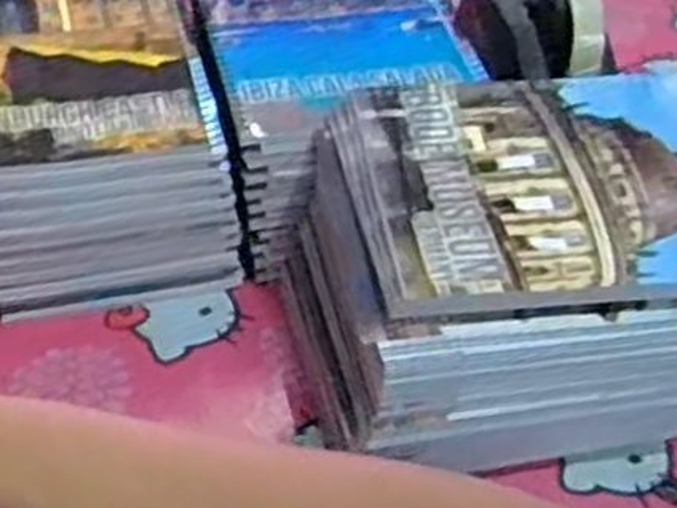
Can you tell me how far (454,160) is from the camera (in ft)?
1.83

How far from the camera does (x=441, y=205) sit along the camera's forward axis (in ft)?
1.77

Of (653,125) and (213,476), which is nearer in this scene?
(213,476)

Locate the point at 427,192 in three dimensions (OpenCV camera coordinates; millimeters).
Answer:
(43, -30, 543)

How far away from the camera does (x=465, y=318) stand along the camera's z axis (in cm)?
51.6

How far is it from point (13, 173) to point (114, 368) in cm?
13.1

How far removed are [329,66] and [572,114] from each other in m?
0.14

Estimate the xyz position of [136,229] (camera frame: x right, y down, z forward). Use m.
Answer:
(-0.116, -0.014, 0.619)

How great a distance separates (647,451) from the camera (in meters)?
0.62

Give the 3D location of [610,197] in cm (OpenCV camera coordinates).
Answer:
(13.5, -2.8, 55.5)

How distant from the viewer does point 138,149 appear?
57.7 cm

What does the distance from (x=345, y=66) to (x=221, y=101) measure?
0.08 m

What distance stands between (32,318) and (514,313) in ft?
0.95

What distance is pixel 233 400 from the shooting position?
0.61m

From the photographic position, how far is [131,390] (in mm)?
616

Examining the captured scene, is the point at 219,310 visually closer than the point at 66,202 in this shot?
No

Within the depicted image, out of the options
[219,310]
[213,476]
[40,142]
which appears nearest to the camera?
[213,476]

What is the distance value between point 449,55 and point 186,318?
8.77 inches

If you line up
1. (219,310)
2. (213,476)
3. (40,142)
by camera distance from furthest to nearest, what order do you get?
(219,310), (40,142), (213,476)

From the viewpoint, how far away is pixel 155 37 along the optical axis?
636 mm

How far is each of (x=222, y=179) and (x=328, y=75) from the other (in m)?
0.09

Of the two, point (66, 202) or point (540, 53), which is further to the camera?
point (540, 53)

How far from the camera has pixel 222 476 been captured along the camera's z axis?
37.0 cm
